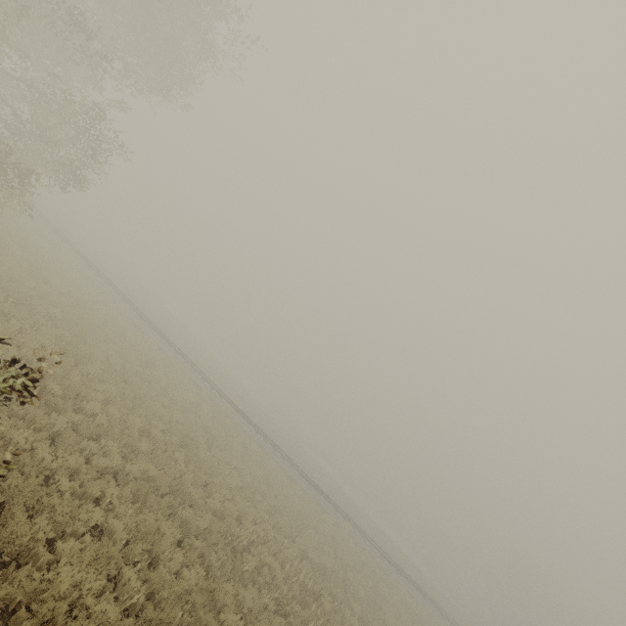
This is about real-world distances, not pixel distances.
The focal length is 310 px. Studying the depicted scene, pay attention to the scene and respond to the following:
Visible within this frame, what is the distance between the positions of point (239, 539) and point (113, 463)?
189 inches

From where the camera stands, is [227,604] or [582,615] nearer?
[227,604]

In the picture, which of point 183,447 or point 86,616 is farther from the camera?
point 183,447

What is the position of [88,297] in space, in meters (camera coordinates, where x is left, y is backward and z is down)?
(15.15, -21.12, -1.02)

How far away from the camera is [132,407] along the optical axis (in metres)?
12.8

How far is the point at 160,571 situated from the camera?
7.03 m

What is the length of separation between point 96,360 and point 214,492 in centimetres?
789

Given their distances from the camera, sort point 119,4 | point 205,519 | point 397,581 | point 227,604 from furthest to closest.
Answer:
1. point 397,581
2. point 119,4
3. point 205,519
4. point 227,604

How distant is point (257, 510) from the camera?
1479 cm

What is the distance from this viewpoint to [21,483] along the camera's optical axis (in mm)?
6094

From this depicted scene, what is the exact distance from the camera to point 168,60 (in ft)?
55.5

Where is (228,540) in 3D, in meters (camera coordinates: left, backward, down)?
(2.81, -10.39, 7.55)

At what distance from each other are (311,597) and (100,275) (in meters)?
28.2

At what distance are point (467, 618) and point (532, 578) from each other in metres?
19.9

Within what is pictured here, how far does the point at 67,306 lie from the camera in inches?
658

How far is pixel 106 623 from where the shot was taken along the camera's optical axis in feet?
17.9

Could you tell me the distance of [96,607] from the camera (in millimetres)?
5133

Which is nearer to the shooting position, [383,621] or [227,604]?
[227,604]

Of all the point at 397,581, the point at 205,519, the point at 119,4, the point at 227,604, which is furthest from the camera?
the point at 397,581

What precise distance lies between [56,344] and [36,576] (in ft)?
29.6

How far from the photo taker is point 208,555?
8758 mm
